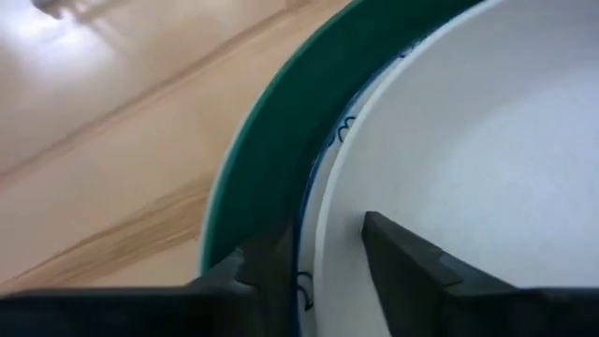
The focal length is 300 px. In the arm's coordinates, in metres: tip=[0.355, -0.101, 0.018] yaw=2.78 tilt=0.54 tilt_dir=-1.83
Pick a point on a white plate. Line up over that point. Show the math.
White plate: at (469, 155)
Going straight down, the gripper lands at: (330, 224)
Gap right in the picture ≈ 0.053 m
Gap up in the picture ≈ 0.026 m
Picture right, in the arm's axes = (cos(yaw), sin(yaw)) = (cos(2.78), sin(2.78)) = (-0.935, 0.354)
Picture up, in the arm's axes = (-sin(yaw), cos(yaw)) = (-0.354, -0.935)
Move = gap right * picture right + gap up * picture up = 0.053 * (-0.935, 0.354) + 0.026 * (-0.354, -0.935) = (-0.059, -0.006) m
Goal = tip + move = (0.355, -0.101) + (-0.059, -0.006) = (0.296, -0.107) m
Distance to move = sqrt((-0.059)^2 + (-0.006)^2) = 0.059 m
Lined up before the move (within 0.02 m)? 0.059 >= 0.02, so no
